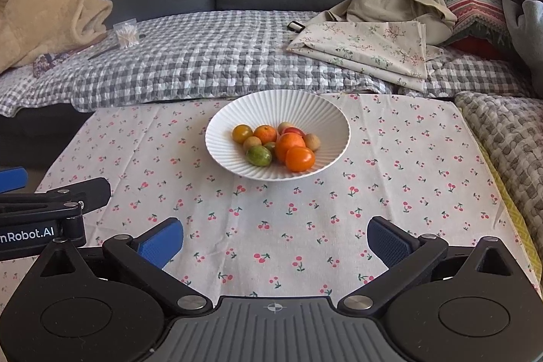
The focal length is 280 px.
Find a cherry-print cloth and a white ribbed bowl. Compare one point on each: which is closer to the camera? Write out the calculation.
Cherry-print cloth: pixel (413, 167), depth: about 39.7 cm
White ribbed bowl: pixel (308, 112), depth: about 47.0 cm
Compare the depths: 39.7 < 47.0
Closer to the camera: cherry-print cloth
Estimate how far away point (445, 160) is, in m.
0.398
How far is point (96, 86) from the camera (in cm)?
58.3
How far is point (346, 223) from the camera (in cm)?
33.4
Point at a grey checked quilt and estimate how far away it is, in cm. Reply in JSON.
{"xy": [517, 131], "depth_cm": 36.4}
